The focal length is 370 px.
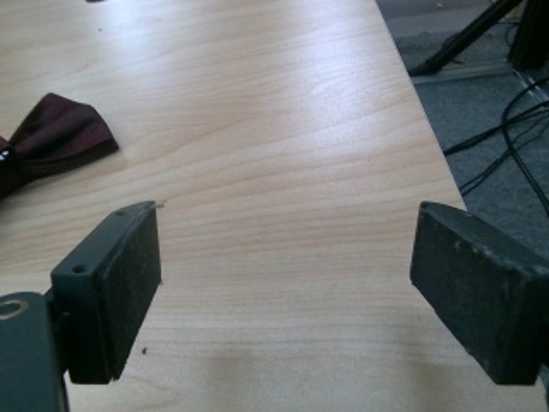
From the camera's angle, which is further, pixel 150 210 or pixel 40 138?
pixel 40 138

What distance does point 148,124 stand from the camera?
0.213 meters

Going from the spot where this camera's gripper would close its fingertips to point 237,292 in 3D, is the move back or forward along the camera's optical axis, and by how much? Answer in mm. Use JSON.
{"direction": "forward", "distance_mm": 27}

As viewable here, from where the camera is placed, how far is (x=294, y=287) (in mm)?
138

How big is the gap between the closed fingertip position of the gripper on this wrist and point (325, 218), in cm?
4.6

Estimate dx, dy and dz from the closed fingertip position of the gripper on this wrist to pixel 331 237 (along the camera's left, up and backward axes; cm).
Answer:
(-1.9, -0.6, -3.6)

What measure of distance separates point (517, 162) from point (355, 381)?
1.128m

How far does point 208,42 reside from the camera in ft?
0.867

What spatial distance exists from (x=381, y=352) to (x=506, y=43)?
61.62 inches

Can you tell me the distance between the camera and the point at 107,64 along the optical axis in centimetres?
26.6

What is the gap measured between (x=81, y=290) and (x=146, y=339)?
7.6 cm

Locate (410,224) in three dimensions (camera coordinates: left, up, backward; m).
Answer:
(-0.053, -0.007, -0.148)

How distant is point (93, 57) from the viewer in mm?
278

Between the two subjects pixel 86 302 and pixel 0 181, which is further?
pixel 0 181

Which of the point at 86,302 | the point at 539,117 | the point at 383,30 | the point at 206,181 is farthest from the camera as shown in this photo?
the point at 539,117

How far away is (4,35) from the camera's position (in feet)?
1.137

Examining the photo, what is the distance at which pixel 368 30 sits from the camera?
0.244 meters

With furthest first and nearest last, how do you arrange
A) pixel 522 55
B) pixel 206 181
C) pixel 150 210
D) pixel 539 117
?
pixel 522 55
pixel 539 117
pixel 206 181
pixel 150 210

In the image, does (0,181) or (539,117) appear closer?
(0,181)

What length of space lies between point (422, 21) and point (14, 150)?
174.7cm

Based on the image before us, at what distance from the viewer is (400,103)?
19.4cm

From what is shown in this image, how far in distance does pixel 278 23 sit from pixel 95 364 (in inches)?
10.18

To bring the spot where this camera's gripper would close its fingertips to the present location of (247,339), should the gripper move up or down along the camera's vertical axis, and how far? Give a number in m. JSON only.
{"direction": "down", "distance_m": 0.039}

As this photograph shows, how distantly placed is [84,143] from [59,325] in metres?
0.156

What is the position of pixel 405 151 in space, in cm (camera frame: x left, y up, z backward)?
(-5.9, 2.5, -17.2)

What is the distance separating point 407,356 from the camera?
0.118 meters

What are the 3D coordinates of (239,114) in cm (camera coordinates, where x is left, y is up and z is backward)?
(2.0, 5.1, -20.7)
